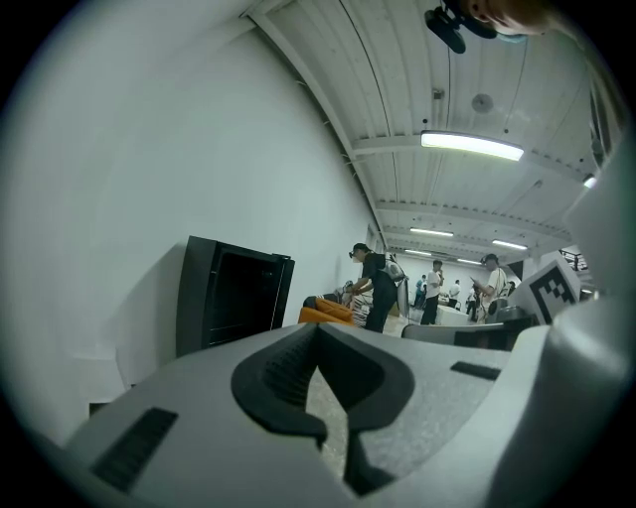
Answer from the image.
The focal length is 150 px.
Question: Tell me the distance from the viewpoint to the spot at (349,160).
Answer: That's 7.0 ft.

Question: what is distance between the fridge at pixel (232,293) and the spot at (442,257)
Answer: Best guess: 20.1 ft.

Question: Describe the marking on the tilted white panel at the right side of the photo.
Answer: It has a black-and-white square marker pattern, like a fiducial tag.

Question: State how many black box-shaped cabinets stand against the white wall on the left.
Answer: There is one black box-shaped cabinet.

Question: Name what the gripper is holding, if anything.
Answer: Nothing

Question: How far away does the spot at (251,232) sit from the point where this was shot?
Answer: Approximately 3.3 ft.

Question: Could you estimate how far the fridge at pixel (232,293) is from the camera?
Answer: The camera is 2.7 ft from the fridge at pixel (232,293).

